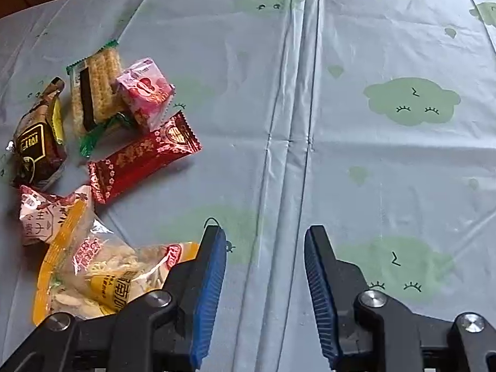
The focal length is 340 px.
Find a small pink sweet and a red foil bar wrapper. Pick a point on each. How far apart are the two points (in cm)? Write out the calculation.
Small pink sweet: at (142, 85), depth ≈ 23.1 cm
Red foil bar wrapper: at (115, 174), depth ≈ 20.8 cm
Difference in the image plane ≈ 6.3 cm
Depth difference = 23.1 - 20.8 = 2.3 cm
Distance = √(difference in the image plane² + depth difference²) = √(6.3² + 2.3²) = 6.7 cm
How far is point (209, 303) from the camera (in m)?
0.085
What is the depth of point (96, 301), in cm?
14.7
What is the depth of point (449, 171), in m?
0.191
